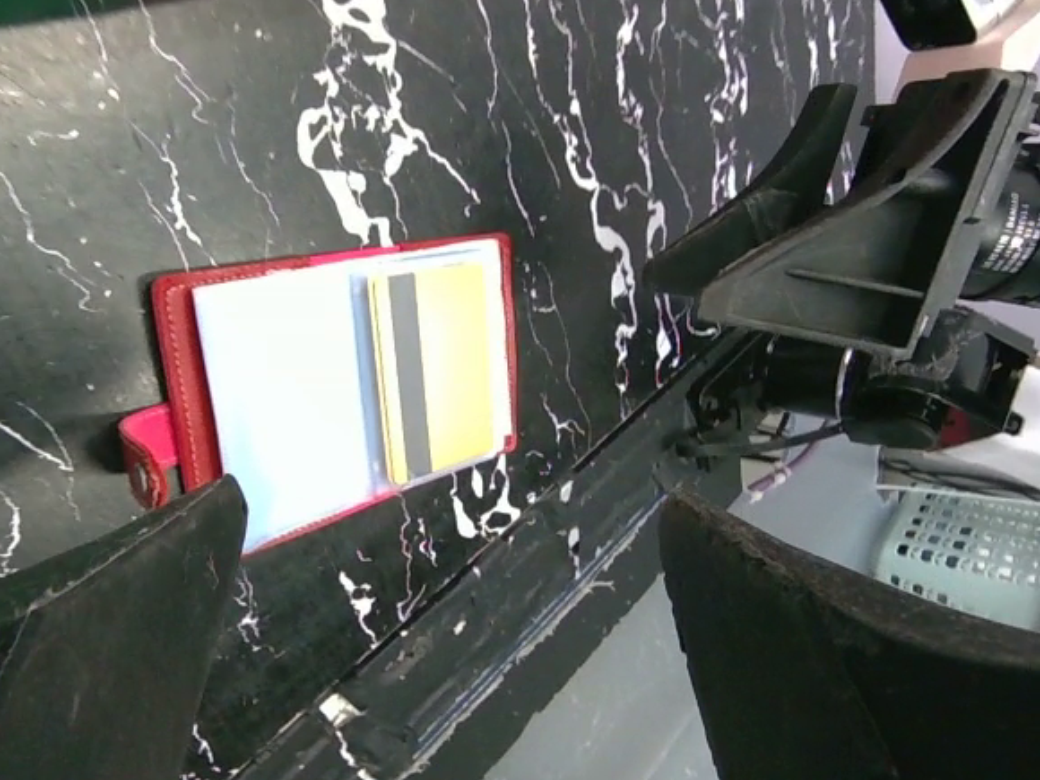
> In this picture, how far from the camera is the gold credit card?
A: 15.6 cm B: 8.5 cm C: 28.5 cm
C
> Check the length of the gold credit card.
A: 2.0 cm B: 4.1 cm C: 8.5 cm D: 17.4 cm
C
